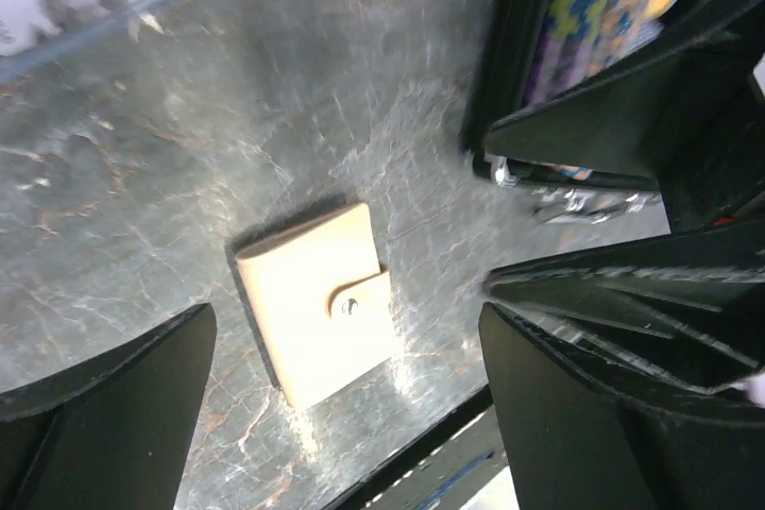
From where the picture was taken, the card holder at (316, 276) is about 0.24 m away.
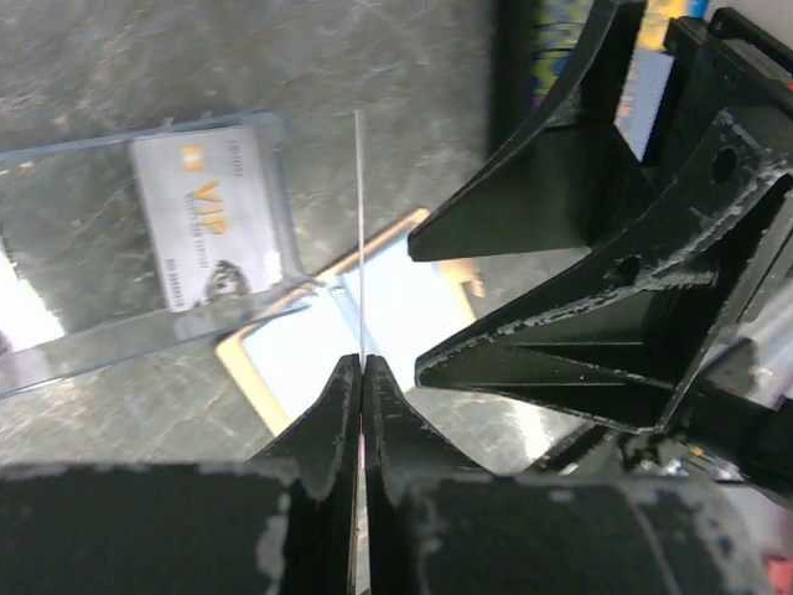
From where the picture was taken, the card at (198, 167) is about 0.28 m away.
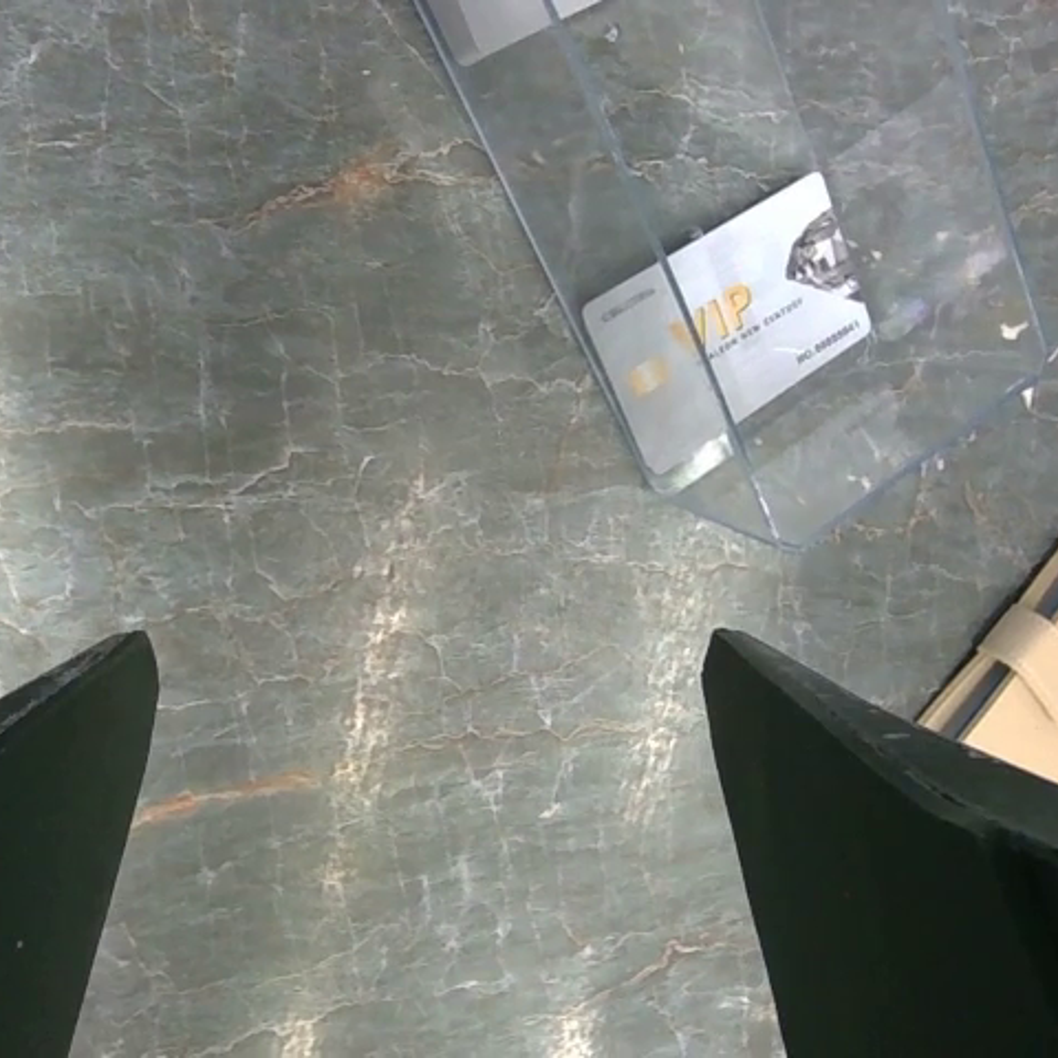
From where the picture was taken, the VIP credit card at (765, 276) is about 0.29 m away.
